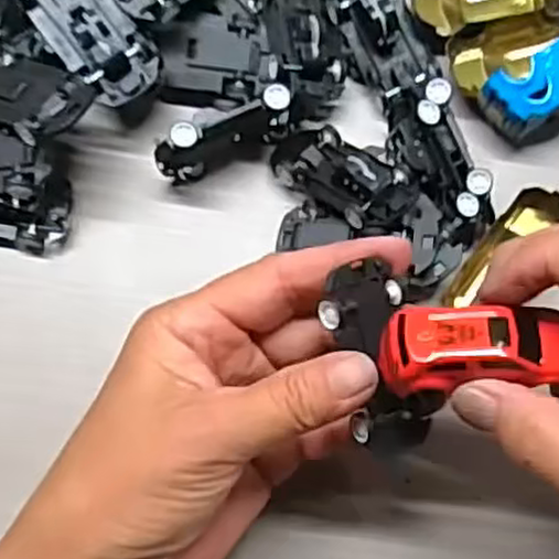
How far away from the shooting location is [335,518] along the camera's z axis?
297mm

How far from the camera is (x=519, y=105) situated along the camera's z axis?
0.314m

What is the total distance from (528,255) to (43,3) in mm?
209

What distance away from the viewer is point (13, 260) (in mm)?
329

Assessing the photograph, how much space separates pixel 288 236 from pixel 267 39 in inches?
3.11

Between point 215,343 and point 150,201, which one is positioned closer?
point 215,343

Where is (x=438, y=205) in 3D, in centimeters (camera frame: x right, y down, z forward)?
(6.5, -2.9, 31.2)

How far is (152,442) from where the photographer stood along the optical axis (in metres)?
0.221

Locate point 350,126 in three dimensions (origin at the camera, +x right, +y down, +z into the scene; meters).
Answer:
(0.031, -0.062, 0.337)

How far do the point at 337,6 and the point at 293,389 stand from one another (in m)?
0.177

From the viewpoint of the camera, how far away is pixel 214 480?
22.1cm

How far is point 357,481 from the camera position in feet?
0.979

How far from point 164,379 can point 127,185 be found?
0.121 m

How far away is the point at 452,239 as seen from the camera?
303 mm

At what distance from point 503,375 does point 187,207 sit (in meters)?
0.160

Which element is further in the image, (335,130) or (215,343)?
(335,130)

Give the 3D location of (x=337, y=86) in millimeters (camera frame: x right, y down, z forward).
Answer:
(26, -77, 334)

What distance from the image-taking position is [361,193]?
303 mm

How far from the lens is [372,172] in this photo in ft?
0.997

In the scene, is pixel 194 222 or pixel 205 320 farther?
pixel 194 222

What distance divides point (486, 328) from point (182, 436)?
3.78 inches
